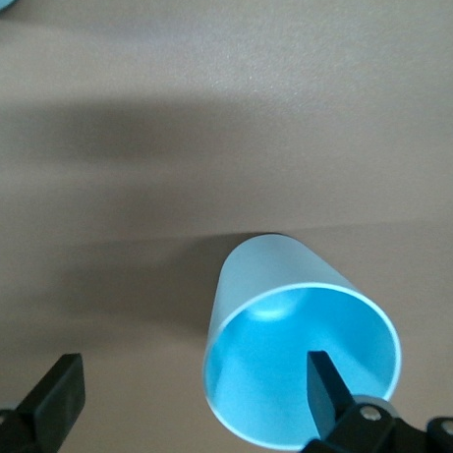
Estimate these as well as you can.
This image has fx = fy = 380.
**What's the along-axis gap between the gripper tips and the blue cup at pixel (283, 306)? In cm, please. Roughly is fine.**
About 7 cm, forward only.

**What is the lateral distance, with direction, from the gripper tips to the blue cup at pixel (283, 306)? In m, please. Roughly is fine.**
0.05 m right, roughly.

